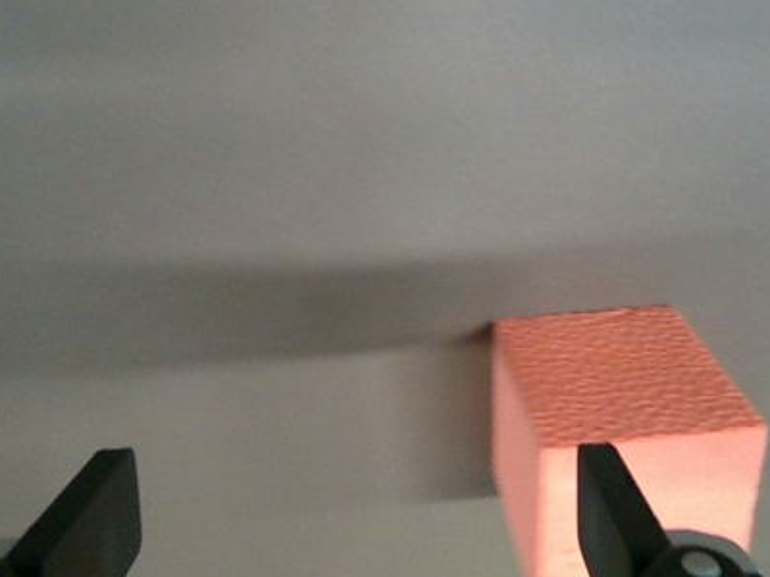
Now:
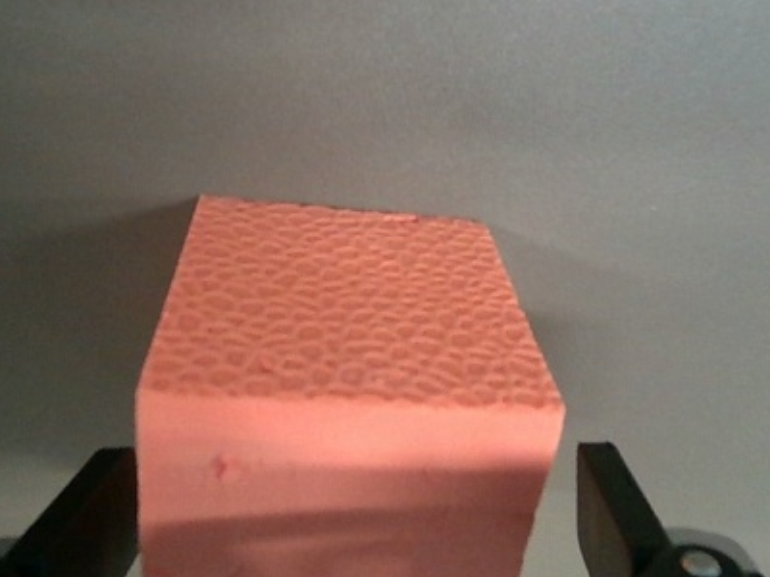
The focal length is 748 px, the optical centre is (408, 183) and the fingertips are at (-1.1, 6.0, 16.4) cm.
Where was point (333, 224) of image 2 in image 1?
[582, 325]
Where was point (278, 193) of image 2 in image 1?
[537, 309]
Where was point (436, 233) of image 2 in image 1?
[645, 320]
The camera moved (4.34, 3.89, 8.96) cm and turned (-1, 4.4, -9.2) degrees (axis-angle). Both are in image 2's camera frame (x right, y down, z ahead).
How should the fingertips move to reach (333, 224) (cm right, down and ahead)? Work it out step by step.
In image 1: (582, 325)
Lens distortion: small
With the camera's turn undone = (582, 325) rotated by (1, -4.4, 9.2) degrees = (499, 331)
Shift in x = 499 − 333 = 166 px
Pixels from centre = 499 − 408 = 91 px
Depth = (focal length × move right − pixels from centre × move ahead) / shift = (748 × 4.34 − 91 × 8.96) / 166 = (3246.32 − 815.36) / 166 = 2430.96 / 166 = 14.6 cm
Right of the camera = (x − centre x) × depth / focal length = (333 − 408) × 14.6 / 748 = -1.5 cm
Down from the camera = (y − centre y) × depth / focal length = (224 − 183) × 14.6 / 748 = 0.8 cm
Offset = (right, down, depth) − fingertips = (-1.5, 0.8, 14.6) − (-1.1, 6.0, 16.4) = (-0.4, -5.2, -1.8) cm
Is that point where the fingertips would close? no
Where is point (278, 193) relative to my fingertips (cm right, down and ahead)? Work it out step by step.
In image 1: (537, 309)
Lens distortion: small
With the camera's turn undone = (537, 309) rotated by (1, -4.4, 9.2) degrees = (458, 309)
Shift in x = 458 − 278 = 180 px
Pixels from centre = 458 − 408 = 50 px
Depth = (focal length × move right − pixels from centre × move ahead) / shift = (748 × 4.34 − 50 × 8.96) / 180 = (3246.32 − 448) / 180 = 2798.32 / 180 = 15.5 cm
Right of the camera = (x − centre x) × depth / focal length = (278 − 408) × 15.5 / 748 = -2.7 cm
Down from the camera = (y − centre y) × depth / focal length = (193 − 183) × 15.5 / 748 = 0.2 cm
Offset = (right, down, depth) − fingertips = (-2.7, 0.2, 15.5) − (-1.1, 6.0, 16.4) = (-1.6, -5.8, -0.9) cm
Is that point where the fingertips would close? no
